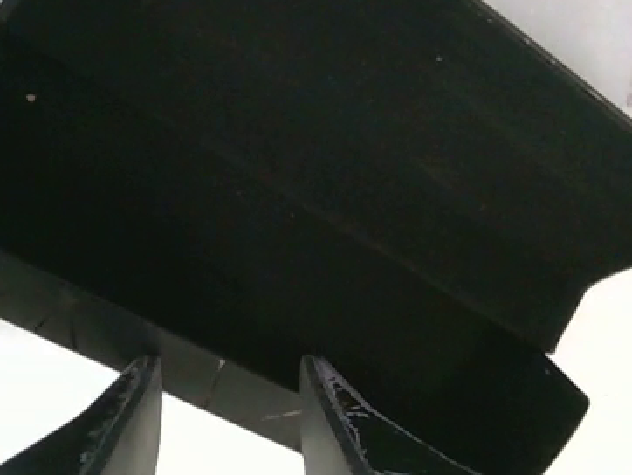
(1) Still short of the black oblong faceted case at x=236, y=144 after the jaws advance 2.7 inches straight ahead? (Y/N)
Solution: N
